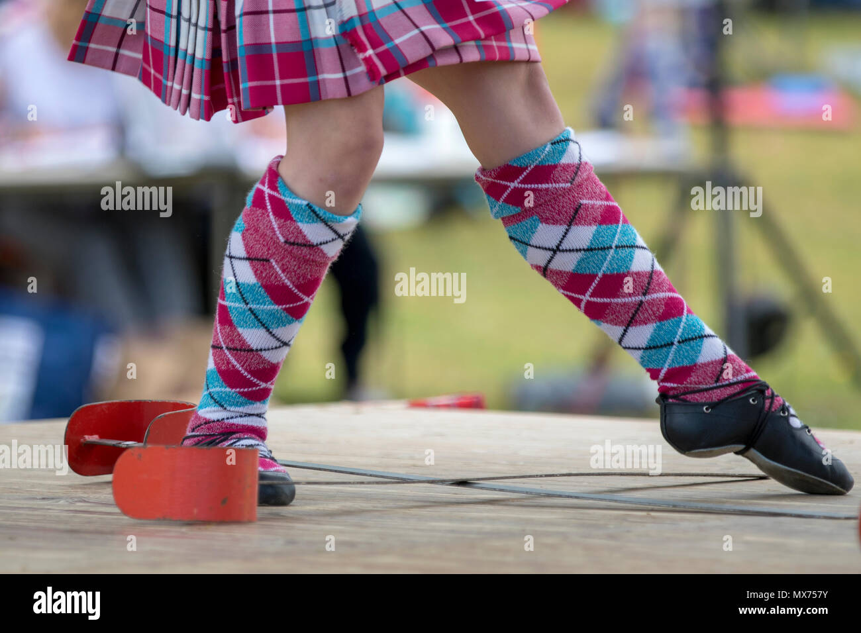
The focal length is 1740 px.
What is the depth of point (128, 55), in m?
1.900
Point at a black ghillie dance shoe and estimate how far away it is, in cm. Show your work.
Location: (754, 438)
Opposite edges: (658, 401), (851, 475)
Span in the image = √((851 - 658)² + (475 - 401)²) = 207 px
Actual span ≈ 21.9 cm
Distance = focal length × actual span / span in the image = 1740 × 21.9 / 207 = 184.1 cm
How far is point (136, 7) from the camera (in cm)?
188.4
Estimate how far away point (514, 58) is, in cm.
176.5
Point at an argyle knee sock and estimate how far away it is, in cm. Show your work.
Location: (263, 308)
Opposite edges: (220, 445), (279, 156)
Span in the image = √((279 - 220)² + (445 - 156)²) = 295 px
Actual span ≈ 30.4 cm
Distance = focal length × actual span / span in the image = 1740 × 30.4 / 295 = 179.3 cm
